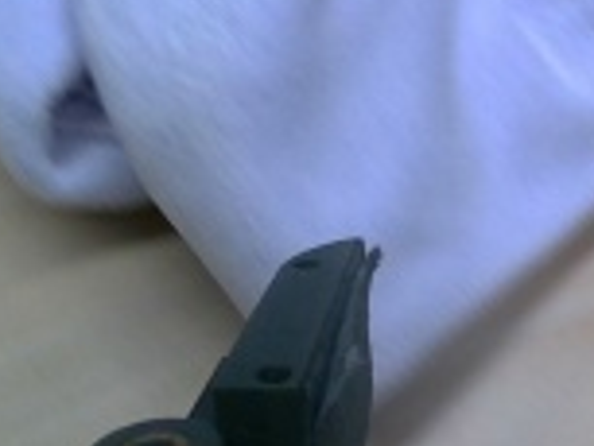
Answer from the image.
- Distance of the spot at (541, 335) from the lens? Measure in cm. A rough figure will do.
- 19 cm
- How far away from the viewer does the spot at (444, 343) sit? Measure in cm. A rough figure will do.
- 18 cm
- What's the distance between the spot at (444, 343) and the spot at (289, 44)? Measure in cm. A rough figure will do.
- 7 cm
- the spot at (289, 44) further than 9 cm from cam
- yes
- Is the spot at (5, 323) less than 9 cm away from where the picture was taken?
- no
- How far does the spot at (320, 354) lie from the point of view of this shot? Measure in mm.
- 79 mm
